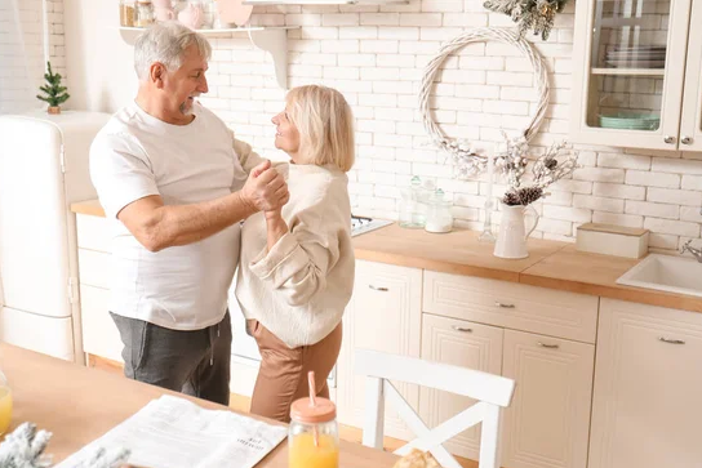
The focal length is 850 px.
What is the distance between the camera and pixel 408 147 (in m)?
3.71

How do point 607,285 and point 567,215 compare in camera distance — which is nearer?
point 607,285

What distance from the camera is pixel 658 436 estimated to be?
9.21 ft

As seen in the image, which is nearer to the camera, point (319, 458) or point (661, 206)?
point (319, 458)

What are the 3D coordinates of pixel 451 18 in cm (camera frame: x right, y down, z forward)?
(41, -89, 349)

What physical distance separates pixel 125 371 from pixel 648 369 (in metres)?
1.66

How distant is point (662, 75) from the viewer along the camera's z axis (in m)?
2.89

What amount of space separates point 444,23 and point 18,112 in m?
2.16

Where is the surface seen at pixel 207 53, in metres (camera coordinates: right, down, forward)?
(-0.41, -0.51, 2.40)

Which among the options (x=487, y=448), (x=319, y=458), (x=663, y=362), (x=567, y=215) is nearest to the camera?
(x=319, y=458)

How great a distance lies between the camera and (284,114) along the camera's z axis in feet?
7.74

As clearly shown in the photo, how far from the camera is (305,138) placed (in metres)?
2.32

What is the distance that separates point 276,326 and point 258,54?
6.66ft

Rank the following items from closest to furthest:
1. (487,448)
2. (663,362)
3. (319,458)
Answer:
(319,458) < (487,448) < (663,362)

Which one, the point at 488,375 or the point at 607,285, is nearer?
the point at 488,375

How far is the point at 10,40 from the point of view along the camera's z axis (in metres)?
4.19

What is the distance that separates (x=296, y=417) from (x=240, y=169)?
131 cm

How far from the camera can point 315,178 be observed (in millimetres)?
2297

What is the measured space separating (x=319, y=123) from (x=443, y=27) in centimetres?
142

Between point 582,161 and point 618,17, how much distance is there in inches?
24.0

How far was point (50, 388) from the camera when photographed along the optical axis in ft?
6.30

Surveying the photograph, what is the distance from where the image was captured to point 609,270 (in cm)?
300

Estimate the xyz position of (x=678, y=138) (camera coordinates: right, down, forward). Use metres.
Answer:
(1.11, -0.32, 2.88)
